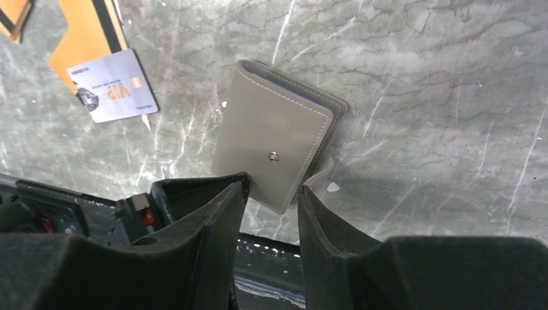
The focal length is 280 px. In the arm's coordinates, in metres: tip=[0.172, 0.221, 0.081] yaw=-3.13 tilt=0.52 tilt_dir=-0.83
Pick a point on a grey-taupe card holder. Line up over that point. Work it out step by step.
Grey-taupe card holder: pixel (282, 115)
Going straight down, the gripper lands at: (298, 147)
Offset right in the image ≈ -0.012 m
Offset up in the image ≈ 0.021 m
Image right, in the arm's axes = (cos(yaw), sin(yaw)) = (cos(-3.13), sin(-3.13)) = (-1.000, -0.012)
Image up, in the arm's axes = (-sin(yaw), cos(yaw)) = (0.012, -1.000)
Move = offset right × image right + offset up × image up = -0.012 × (-1.000, -0.012) + 0.021 × (0.012, -1.000) = (0.012, -0.021) m
Target = tip + move = (0.172, 0.221) + (0.012, -0.021) = (0.184, 0.200) m
Distance to move = √(0.012² + (-0.021)²) = 0.024 m
Lined up before moving (within 0.02 m)? 0.024 ≥ 0.02, so no
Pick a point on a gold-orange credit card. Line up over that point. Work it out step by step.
Gold-orange credit card: pixel (94, 39)
Going straight down, the gripper lands at: (298, 147)
Offset right in the image ≈ -0.183 m
Offset up in the image ≈ 0.063 m
Image right, in the arm's axes = (cos(yaw), sin(yaw)) = (cos(-3.13), sin(-3.13)) = (-1.000, -0.012)
Image up, in the arm's axes = (-sin(yaw), cos(yaw)) = (0.012, -1.000)
Move = offset right × image right + offset up × image up = -0.183 × (-1.000, -0.012) + 0.063 × (0.012, -1.000) = (0.184, -0.061) m
Target = tip + move = (0.172, 0.221) + (0.184, -0.061) = (0.356, 0.160) m
Distance to move = √(0.184² + (-0.061)²) = 0.194 m
Lined up before moving (within 0.02 m)? 0.194 ≥ 0.02, so no
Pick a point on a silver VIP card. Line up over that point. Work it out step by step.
Silver VIP card: pixel (115, 93)
Going straight down, the gripper lands at: (298, 147)
Offset right in the image ≈ -0.177 m
Offset up in the image ≈ 0.017 m
Image right, in the arm's axes = (cos(yaw), sin(yaw)) = (cos(-3.13), sin(-3.13)) = (-1.000, -0.012)
Image up, in the arm's axes = (-sin(yaw), cos(yaw)) = (0.012, -1.000)
Move = offset right × image right + offset up × image up = -0.177 × (-1.000, -0.012) + 0.017 × (0.012, -1.000) = (0.177, -0.015) m
Target = tip + move = (0.172, 0.221) + (0.177, -0.015) = (0.349, 0.206) m
Distance to move = √(0.177² + (-0.015)²) = 0.178 m
Lined up before moving (within 0.02 m)? 0.178 ≥ 0.02, so no
